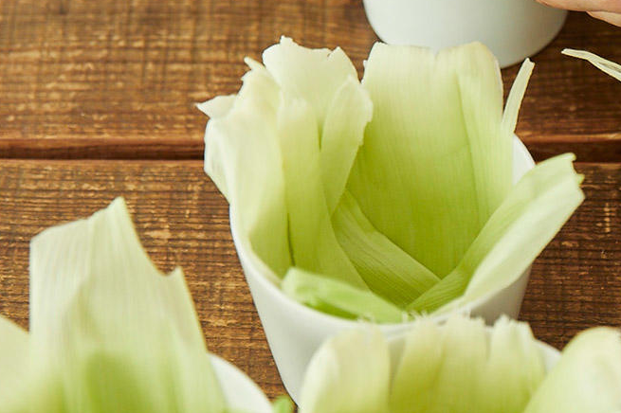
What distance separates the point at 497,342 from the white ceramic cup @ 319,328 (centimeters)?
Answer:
5.1 centimeters
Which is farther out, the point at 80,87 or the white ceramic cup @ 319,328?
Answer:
the point at 80,87
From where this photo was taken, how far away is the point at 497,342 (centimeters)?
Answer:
49.7 centimeters
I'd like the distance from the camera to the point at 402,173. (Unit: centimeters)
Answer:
57.1 centimeters
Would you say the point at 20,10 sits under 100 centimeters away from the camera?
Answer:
yes
